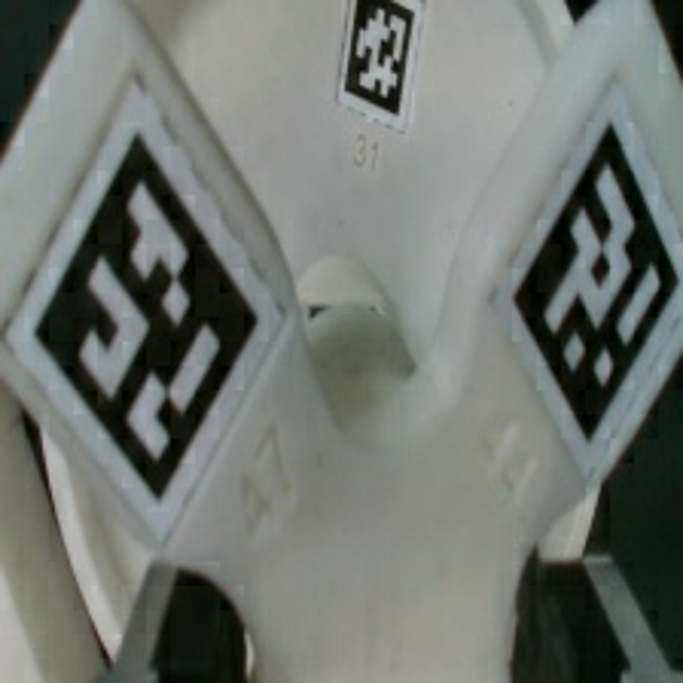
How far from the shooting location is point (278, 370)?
64 millimetres

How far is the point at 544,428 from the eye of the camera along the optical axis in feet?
0.228

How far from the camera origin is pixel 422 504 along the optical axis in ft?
0.233

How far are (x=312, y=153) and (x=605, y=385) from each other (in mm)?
110

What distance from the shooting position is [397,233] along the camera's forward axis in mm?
175

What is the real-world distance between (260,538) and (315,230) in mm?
101

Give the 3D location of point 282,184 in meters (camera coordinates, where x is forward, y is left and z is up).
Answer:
(0.160, 0.021, 0.028)

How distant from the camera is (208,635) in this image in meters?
0.069

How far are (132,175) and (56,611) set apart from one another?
0.145 m

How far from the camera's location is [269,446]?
2.59 inches

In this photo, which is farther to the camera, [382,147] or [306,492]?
[382,147]

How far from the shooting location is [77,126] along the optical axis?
0.180 ft

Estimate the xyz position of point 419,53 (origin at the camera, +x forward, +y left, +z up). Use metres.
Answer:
(0.173, -0.026, 0.057)

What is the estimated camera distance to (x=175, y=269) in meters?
0.059

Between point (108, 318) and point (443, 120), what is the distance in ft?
0.444

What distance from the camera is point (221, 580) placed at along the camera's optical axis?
68 mm

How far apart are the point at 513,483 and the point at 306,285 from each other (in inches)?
3.97

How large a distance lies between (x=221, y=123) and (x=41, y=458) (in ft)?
0.298

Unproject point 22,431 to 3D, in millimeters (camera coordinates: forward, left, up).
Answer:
(167, 112, -19)

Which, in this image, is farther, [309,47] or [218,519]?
[309,47]

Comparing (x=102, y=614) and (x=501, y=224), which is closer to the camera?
(x=501, y=224)
